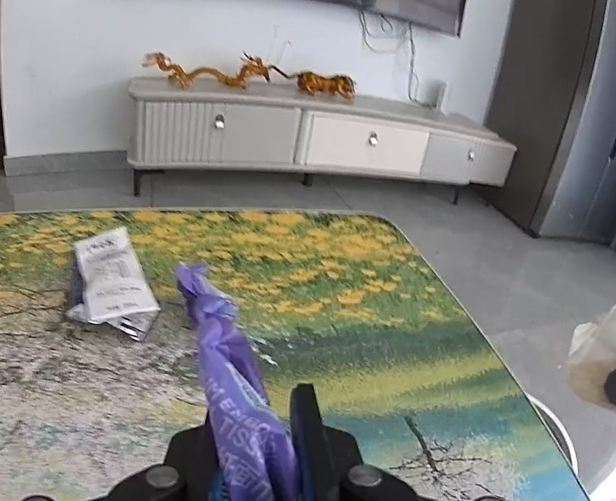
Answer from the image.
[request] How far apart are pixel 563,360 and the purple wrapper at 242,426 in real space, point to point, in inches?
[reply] The actual distance between pixel 563,360 and the purple wrapper at 242,426 is close to 55 in.
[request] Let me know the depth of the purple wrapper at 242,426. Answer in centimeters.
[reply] The purple wrapper at 242,426 appears at a camera distance of 9 cm.
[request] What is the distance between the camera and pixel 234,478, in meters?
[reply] The depth of pixel 234,478 is 0.08 m.
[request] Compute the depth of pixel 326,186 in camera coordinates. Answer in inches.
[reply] The distance from the camera to pixel 326,186 is 75 in.
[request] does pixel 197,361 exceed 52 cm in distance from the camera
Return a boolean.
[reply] False
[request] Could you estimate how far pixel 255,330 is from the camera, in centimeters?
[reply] The camera sees pixel 255,330 at a depth of 34 cm.
